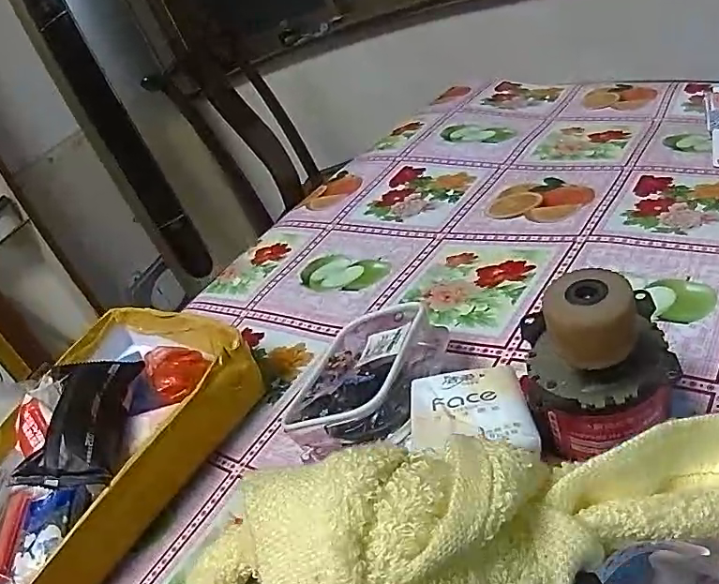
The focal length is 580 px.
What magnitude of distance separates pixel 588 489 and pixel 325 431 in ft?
0.547

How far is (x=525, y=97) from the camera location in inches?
26.64

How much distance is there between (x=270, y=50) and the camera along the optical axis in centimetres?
184.9

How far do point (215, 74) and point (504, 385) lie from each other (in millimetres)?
1386

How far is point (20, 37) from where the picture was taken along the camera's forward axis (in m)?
1.769

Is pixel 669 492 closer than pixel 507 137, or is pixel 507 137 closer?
pixel 669 492

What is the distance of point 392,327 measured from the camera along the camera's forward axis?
0.320 m

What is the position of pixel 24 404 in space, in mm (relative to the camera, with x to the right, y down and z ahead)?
(-291, 79, 432)

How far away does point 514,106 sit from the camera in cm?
65.7

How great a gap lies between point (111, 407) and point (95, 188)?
80.79 inches

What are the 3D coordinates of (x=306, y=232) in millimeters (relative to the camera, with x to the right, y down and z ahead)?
(-52, -59, 561)

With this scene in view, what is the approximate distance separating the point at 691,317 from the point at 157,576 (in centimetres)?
33.6

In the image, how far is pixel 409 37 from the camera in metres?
1.522

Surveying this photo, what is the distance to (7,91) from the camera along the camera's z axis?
1803mm

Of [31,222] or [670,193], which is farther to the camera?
[31,222]

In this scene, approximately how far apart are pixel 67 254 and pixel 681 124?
2.142m

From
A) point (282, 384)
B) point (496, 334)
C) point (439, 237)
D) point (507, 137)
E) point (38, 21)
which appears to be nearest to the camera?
point (496, 334)

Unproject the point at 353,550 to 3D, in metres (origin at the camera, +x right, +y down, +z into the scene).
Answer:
(-0.002, 0.049, 0.103)

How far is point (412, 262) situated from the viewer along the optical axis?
1.488 feet

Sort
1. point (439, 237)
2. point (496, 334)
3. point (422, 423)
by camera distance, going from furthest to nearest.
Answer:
point (439, 237)
point (496, 334)
point (422, 423)

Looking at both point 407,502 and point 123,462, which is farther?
point 123,462

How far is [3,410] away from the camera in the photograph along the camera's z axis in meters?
1.742

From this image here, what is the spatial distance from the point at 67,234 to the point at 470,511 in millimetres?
2300
